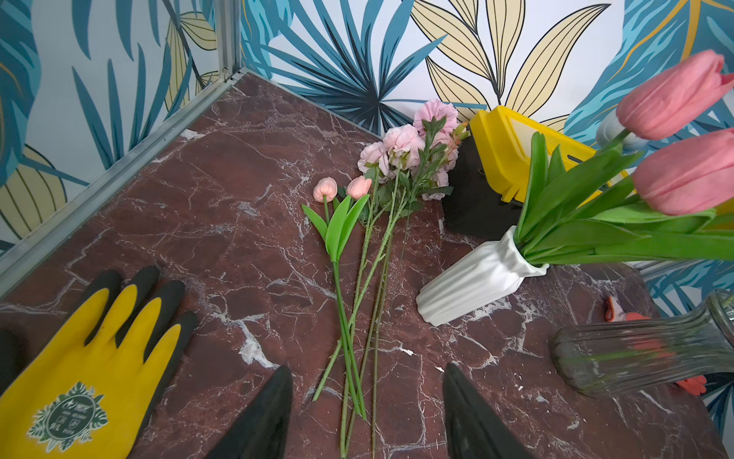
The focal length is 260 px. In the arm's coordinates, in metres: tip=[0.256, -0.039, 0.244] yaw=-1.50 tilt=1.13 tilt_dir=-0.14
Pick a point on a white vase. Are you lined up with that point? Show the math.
White vase: at (485, 276)
Spot straight below the gripper: (275, 405)
Gap right in the picture ≈ 0.186 m
Gap up in the picture ≈ 0.110 m
Picture right, in the arm's axes = (cos(yaw), sin(yaw)) = (cos(-1.50), sin(-1.50)) = (0.071, -0.997)
Picture up, in the arm's axes = (-sin(yaw), cos(yaw)) = (0.997, 0.071)
Move = gap right × picture right + gap up × picture up = 0.186 × (0.071, -0.997) + 0.110 × (0.997, 0.071) = (0.123, -0.178) m
New position = tip + move = (0.256, -0.039) + (0.123, -0.178) = (0.379, -0.217) m
Distance to move = √(0.123² + (-0.178)²) = 0.216 m
Lined up (within 0.02 m)? 0.216 ≥ 0.02, so no
